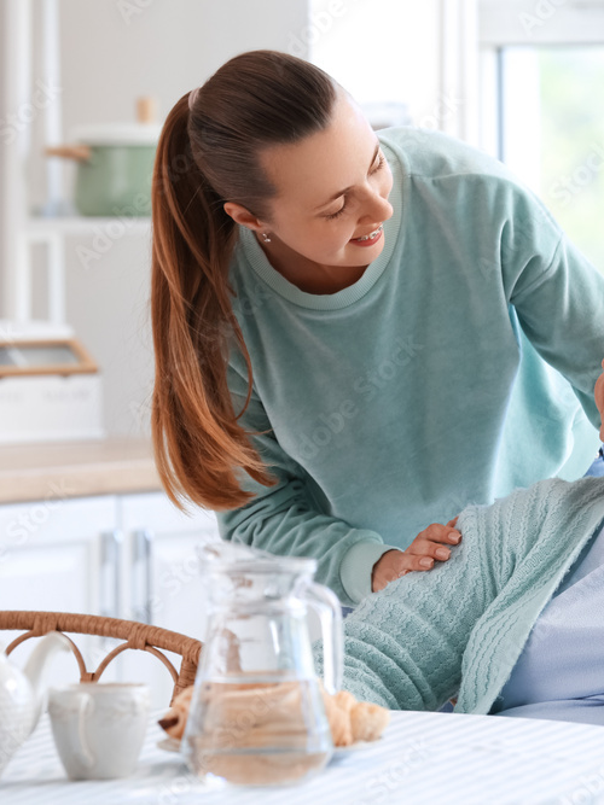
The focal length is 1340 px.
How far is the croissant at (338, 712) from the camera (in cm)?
88.0
